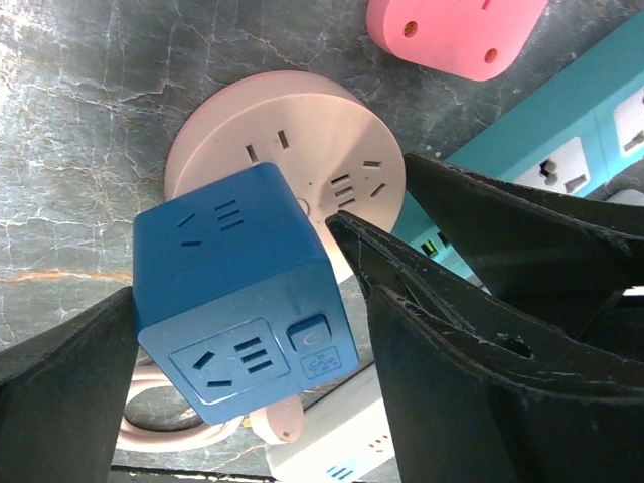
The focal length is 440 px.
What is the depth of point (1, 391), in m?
0.069
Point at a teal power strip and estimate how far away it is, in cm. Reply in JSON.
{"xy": [611, 95], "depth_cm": 18.2}
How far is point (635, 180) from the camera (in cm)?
26.0
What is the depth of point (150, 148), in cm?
18.0
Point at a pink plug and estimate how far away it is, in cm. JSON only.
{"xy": [460, 37], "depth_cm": 16.6}
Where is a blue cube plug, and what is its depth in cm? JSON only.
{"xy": [244, 326], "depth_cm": 12.5}
